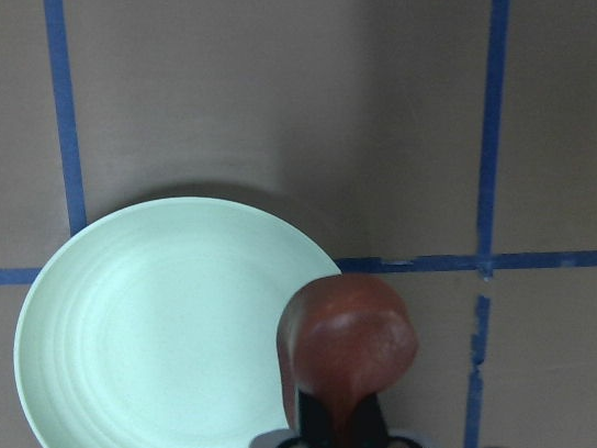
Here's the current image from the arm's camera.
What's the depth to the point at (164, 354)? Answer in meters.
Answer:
That's 0.307 m.
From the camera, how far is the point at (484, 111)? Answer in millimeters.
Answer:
I'd say 292 mm.
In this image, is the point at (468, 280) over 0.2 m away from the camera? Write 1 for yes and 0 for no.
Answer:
1
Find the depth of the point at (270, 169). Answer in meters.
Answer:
The point at (270, 169) sits about 0.293 m away.
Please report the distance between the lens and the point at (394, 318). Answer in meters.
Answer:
0.138 m, roughly.
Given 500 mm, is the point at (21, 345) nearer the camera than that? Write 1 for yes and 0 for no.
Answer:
1
